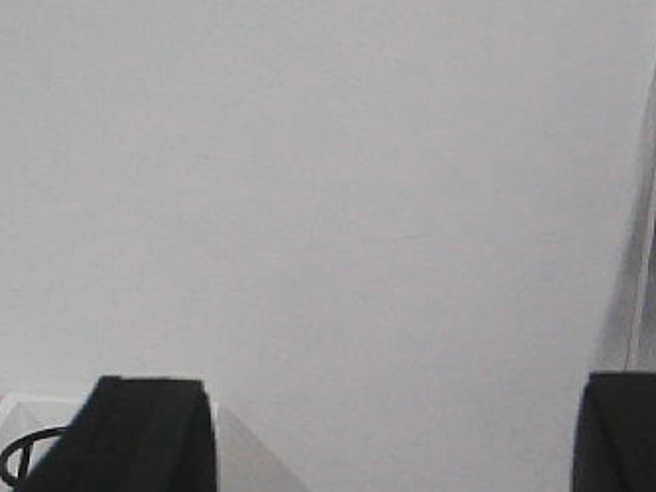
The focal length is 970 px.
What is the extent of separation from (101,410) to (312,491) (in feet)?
2.29

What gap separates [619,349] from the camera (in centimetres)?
75.6

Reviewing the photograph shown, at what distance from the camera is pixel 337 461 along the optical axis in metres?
0.78

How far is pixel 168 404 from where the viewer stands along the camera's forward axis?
0.11m

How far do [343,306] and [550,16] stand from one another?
0.26 meters

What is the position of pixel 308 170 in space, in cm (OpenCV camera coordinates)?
(-1.5, -5.5, 71.3)

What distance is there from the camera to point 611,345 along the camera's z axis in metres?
0.76

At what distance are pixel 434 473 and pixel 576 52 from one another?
347 mm

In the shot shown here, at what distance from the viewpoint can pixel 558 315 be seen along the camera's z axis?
29.43 inches

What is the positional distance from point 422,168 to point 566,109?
0.377 feet

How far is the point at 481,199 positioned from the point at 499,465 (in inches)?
8.59

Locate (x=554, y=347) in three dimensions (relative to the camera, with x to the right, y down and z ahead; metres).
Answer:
(0.176, 0.079, 0.754)

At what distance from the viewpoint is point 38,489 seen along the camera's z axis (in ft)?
0.32

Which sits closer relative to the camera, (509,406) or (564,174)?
(564,174)

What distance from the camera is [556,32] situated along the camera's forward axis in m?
0.69

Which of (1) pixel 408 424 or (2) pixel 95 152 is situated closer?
(2) pixel 95 152

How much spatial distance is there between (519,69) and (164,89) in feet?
0.84

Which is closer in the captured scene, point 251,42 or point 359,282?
point 251,42

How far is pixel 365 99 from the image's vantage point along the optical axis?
0.70 metres

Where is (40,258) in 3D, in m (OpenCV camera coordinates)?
(-0.209, 0.009, 0.730)

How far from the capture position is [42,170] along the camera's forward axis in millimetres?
711
